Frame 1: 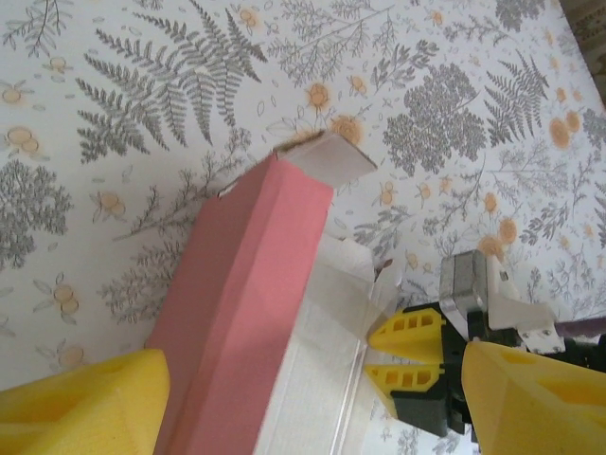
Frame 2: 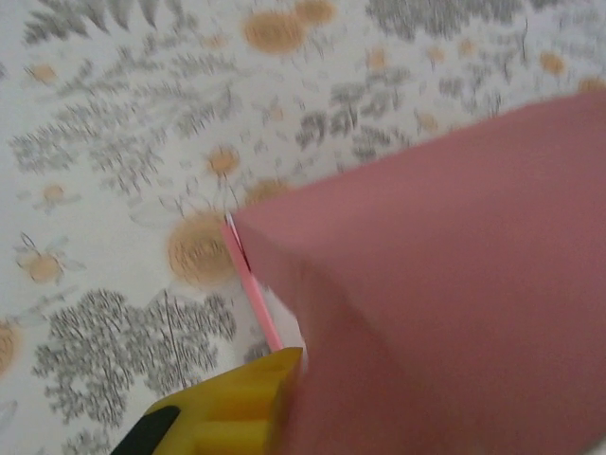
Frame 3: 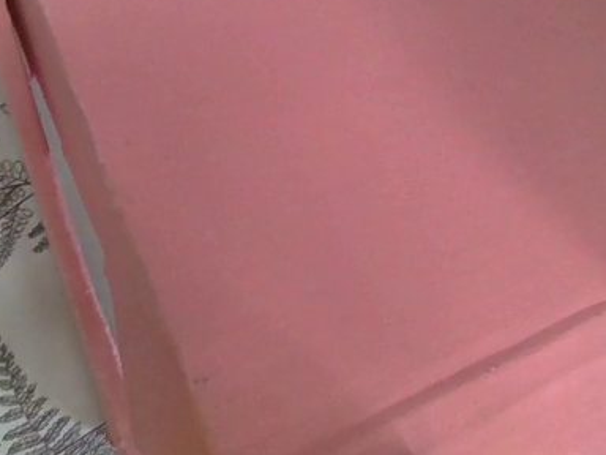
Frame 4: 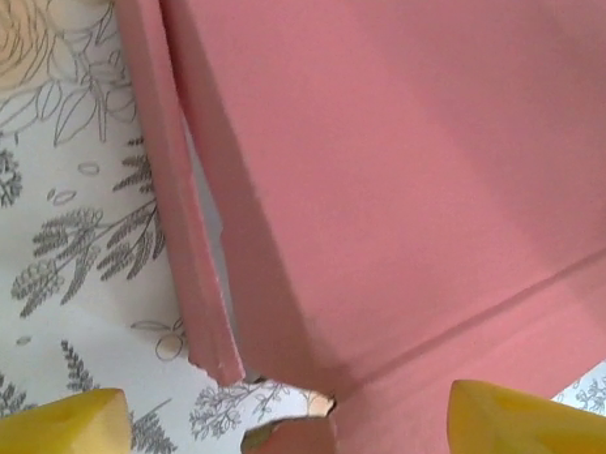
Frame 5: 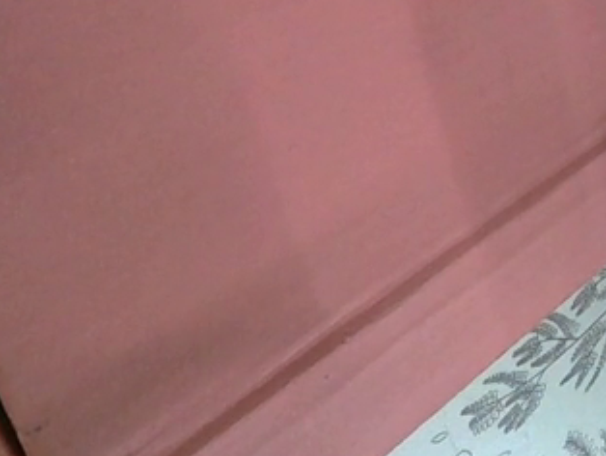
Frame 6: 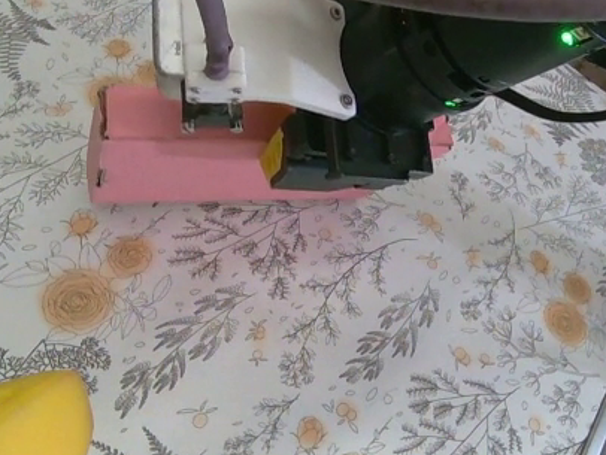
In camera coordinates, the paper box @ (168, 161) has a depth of 33 cm.
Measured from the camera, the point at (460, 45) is 20 cm away.
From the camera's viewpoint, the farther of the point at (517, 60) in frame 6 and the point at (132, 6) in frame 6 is the point at (132, 6) in frame 6.
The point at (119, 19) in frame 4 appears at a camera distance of 13 cm.
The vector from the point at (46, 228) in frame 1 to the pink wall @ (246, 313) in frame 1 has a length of 16 cm.
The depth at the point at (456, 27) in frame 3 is 13 cm.
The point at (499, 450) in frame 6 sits 39 cm from the camera.
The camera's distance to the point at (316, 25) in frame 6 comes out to 24 cm.
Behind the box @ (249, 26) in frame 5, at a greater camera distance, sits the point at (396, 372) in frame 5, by 3 cm.
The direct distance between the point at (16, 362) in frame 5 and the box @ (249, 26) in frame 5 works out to 5 cm.
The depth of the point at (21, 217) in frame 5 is 9 cm.
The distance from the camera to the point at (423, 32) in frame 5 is 12 cm.
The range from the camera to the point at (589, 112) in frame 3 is 14 cm.
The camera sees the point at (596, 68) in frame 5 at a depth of 16 cm.
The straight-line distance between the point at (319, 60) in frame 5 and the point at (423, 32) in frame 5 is 2 cm.
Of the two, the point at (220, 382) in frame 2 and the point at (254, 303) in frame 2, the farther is the point at (254, 303) in frame 2.
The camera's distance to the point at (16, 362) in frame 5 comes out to 9 cm.
